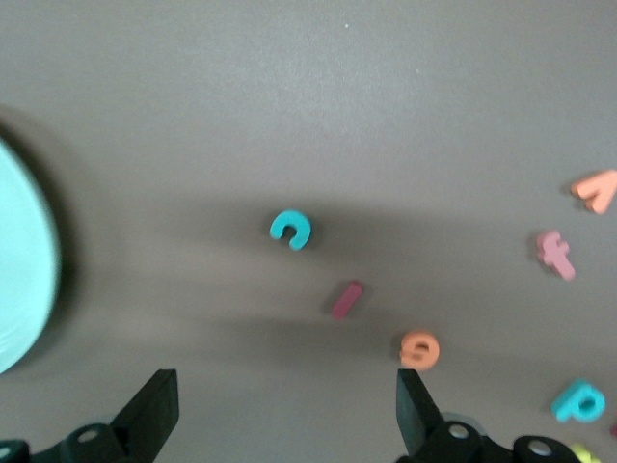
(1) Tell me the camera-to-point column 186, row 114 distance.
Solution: 22.6cm
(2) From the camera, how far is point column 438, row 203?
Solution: 23.4cm
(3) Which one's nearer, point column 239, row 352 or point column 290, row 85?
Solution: point column 290, row 85
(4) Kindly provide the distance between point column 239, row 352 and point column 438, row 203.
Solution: 16.7cm
